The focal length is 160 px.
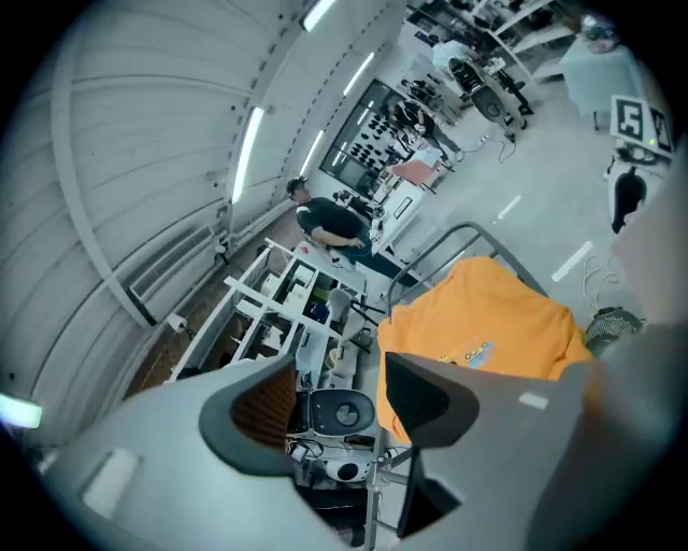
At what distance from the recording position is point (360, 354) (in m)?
2.098

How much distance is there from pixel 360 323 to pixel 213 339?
5.965 ft

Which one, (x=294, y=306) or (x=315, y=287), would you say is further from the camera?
(x=315, y=287)

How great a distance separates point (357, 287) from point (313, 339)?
1.353 meters

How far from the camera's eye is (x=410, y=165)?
7.097ft

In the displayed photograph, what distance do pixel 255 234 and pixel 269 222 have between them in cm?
55.5

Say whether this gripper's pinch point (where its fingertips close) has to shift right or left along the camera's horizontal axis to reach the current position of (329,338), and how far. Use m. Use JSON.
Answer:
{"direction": "left", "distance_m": 0.184}

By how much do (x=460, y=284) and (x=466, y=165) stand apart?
2769 millimetres

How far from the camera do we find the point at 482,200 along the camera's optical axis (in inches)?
53.83

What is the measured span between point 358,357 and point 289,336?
3.315 ft

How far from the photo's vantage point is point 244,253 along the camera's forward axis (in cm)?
276.1

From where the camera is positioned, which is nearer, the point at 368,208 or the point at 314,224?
the point at 314,224

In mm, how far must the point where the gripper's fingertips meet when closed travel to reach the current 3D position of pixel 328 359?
1933

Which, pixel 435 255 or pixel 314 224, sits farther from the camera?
pixel 435 255

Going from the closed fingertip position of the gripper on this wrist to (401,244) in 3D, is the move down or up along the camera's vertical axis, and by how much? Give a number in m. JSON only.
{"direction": "up", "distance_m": 0.328}

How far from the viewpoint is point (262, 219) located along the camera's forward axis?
3.013 metres

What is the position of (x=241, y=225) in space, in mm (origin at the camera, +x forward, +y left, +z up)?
(2998, 2138, 1041)

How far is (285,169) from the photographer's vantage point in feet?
11.275

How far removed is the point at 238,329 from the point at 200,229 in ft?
4.632

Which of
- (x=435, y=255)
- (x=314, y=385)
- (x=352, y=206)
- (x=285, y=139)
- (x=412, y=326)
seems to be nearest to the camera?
(x=412, y=326)

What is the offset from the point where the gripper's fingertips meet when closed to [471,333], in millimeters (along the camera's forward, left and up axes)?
(165, -259, -68)

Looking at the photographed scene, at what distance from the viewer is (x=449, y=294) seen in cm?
37.7

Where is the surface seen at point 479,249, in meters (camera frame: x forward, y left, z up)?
(1.207, -1.241, 0.235)

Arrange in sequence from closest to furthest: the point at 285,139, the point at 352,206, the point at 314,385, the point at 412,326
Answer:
the point at 412,326 → the point at 314,385 → the point at 285,139 → the point at 352,206

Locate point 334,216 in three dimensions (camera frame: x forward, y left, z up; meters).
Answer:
(1.551, 0.083, 0.578)

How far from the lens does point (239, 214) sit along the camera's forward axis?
105.74 inches

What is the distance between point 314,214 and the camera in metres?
1.501
